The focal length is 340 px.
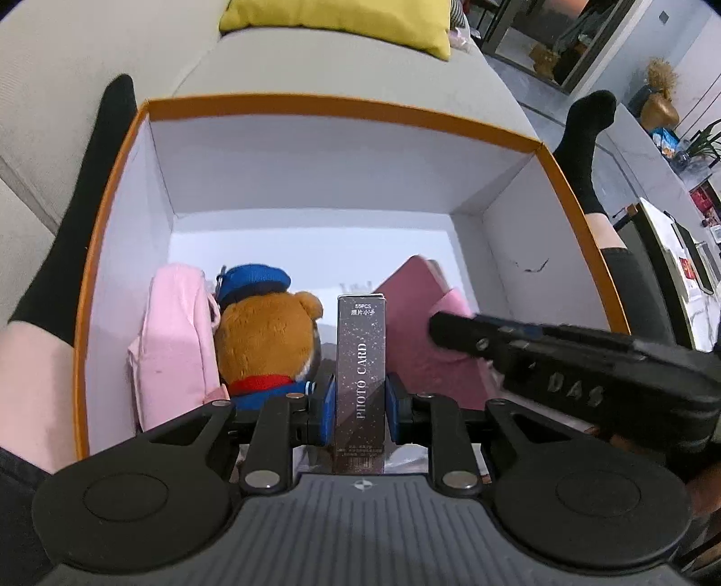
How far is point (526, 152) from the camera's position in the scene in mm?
228

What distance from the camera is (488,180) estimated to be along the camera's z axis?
26.1 centimetres

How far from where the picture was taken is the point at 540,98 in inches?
64.79

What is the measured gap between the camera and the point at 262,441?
75 mm

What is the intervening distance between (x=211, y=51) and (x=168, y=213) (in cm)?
43.1

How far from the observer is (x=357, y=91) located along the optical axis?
1.255 ft

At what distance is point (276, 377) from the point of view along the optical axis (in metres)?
0.16

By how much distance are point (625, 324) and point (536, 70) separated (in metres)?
2.88

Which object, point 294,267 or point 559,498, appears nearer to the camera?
point 559,498

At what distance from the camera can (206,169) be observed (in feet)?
0.68

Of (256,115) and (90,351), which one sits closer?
(90,351)

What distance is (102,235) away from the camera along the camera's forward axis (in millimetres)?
109

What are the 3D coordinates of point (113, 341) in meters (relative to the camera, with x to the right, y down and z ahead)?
(-0.108, 0.015, 0.116)

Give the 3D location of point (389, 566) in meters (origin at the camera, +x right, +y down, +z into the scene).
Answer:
(0.004, 0.039, 0.039)

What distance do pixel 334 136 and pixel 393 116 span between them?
4.1 cm

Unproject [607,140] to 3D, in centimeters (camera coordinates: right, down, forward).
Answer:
(171.2, -115.0, 162.3)

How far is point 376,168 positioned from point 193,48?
0.44 metres

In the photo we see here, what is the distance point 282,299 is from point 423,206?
0.584 feet

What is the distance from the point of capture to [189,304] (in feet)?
0.47

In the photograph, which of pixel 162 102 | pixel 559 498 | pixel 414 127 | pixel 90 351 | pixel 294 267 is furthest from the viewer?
pixel 294 267

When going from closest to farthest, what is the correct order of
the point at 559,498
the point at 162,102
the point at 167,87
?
1. the point at 559,498
2. the point at 162,102
3. the point at 167,87

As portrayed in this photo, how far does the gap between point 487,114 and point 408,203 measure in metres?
0.32
